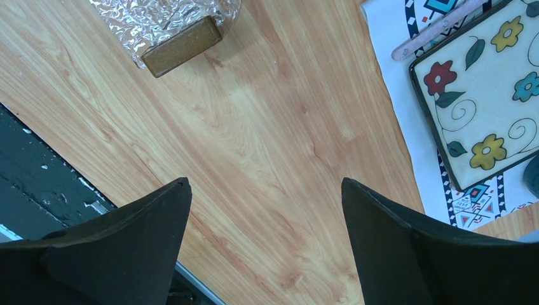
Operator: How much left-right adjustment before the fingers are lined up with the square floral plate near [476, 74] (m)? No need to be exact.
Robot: right by 0.24
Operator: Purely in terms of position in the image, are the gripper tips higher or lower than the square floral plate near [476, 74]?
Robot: lower
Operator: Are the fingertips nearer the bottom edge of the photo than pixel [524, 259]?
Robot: no
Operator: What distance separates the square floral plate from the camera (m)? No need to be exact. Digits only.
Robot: 0.31
